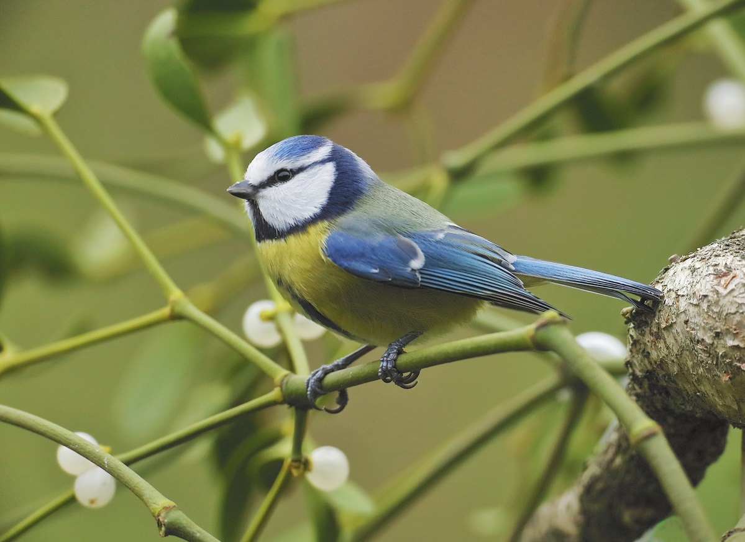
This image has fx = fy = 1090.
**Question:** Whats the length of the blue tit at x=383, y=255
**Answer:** 11.4 centimetres

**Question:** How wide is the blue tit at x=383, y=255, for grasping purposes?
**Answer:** 5.9 centimetres

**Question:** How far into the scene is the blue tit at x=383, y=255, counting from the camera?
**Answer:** 27.8 centimetres

